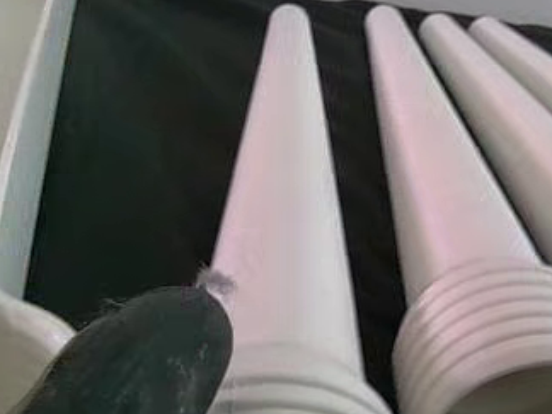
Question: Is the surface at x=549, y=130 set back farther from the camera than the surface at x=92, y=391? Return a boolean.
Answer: True

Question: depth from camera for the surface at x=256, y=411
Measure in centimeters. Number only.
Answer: 11

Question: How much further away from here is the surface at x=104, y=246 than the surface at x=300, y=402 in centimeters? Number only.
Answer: 12

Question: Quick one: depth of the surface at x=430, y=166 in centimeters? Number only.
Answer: 24

